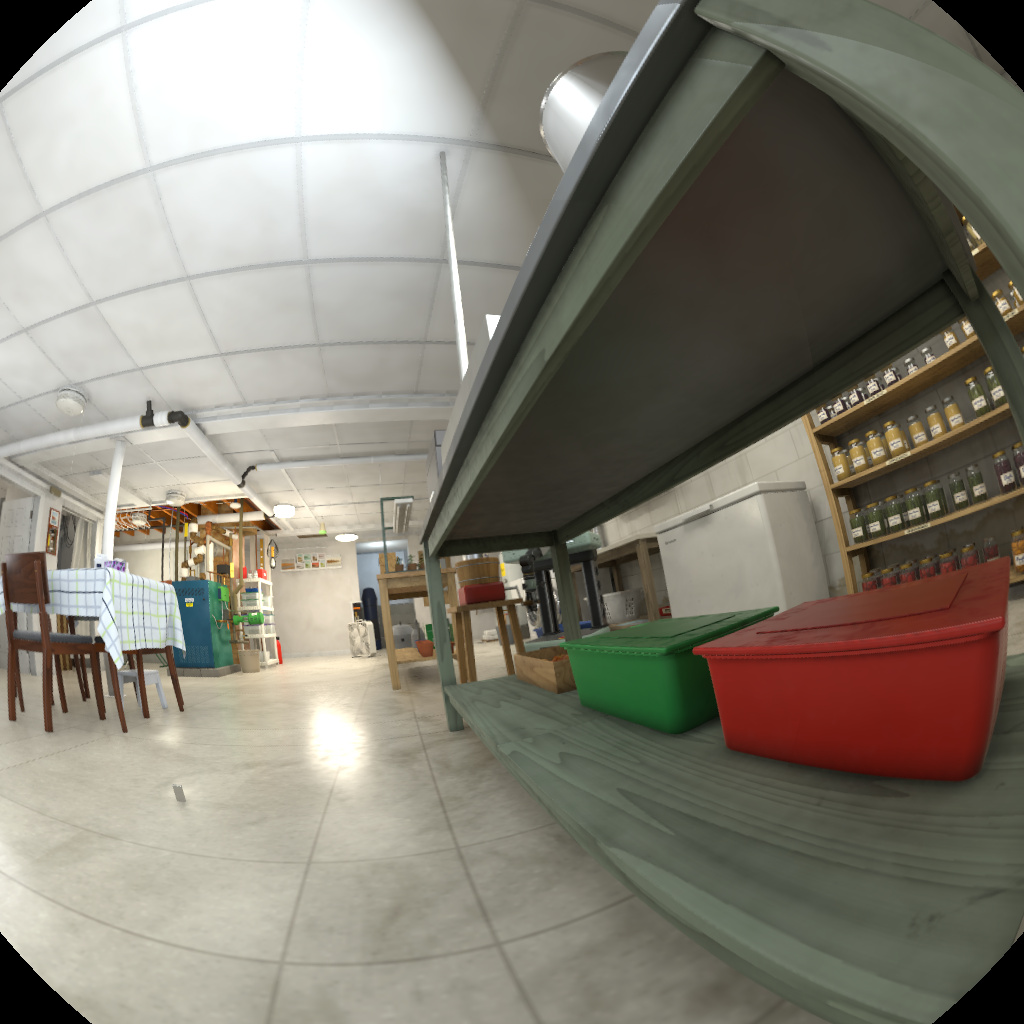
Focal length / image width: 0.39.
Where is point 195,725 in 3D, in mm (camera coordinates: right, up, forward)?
(-1610, -1086, 1371)

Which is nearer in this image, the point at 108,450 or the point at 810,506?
the point at 810,506

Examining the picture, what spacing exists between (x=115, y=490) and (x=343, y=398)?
2.10m

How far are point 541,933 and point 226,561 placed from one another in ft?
18.69

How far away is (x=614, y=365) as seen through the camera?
1.860ft

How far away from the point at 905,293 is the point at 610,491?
1.04 m

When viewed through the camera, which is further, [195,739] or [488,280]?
[488,280]

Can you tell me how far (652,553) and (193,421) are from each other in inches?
156.40

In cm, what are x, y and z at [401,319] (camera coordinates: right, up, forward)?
(-62.7, 109.3, 202.8)

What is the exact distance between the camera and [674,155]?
0.605 ft

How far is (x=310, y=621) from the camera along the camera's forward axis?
638.0 cm

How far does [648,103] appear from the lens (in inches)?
6.94

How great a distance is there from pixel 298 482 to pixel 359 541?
3191mm

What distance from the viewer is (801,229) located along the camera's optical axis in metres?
0.28

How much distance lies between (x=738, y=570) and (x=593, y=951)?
1.91 meters

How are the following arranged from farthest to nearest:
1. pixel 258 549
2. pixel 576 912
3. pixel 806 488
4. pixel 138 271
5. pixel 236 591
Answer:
pixel 258 549 > pixel 236 591 > pixel 806 488 > pixel 138 271 > pixel 576 912

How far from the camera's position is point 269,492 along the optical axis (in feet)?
13.47

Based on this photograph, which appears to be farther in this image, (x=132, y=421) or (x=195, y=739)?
(x=132, y=421)

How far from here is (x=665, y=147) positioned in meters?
0.19

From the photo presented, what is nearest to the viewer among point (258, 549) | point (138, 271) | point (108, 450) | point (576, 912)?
point (576, 912)

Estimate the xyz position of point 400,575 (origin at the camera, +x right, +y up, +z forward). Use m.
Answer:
(-0.800, -0.456, 2.766)

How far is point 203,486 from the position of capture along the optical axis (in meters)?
3.54

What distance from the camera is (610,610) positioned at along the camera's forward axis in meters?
3.33
